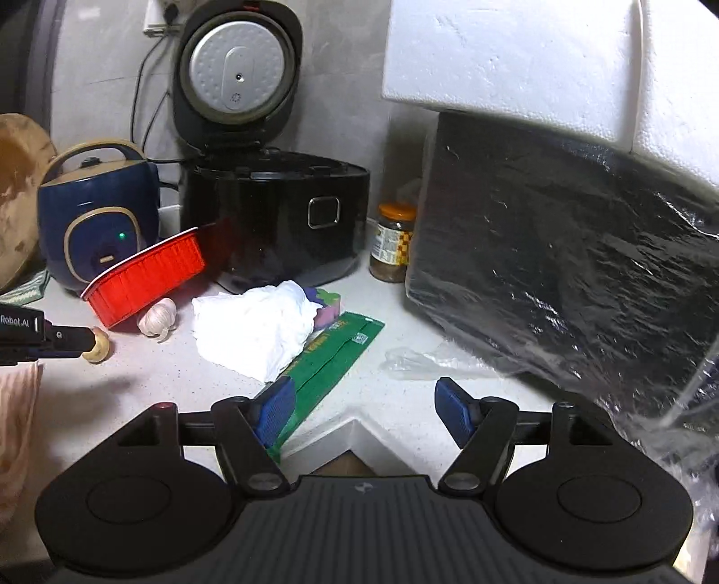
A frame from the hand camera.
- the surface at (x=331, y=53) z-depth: 21.5 in
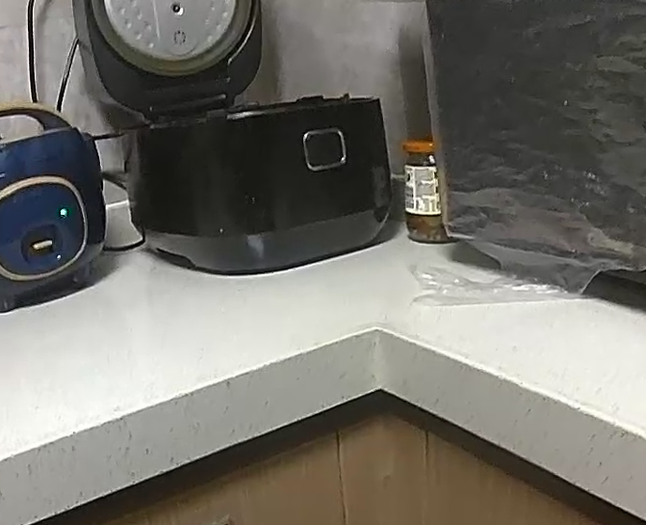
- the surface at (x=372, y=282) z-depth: 26.6 in
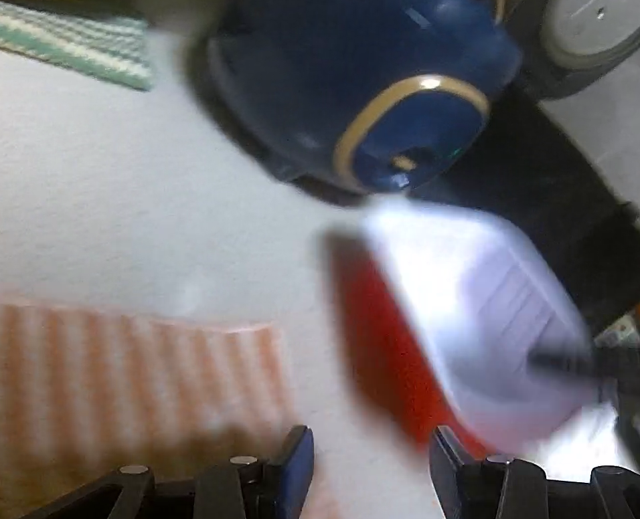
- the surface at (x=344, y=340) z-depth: 11.3 in
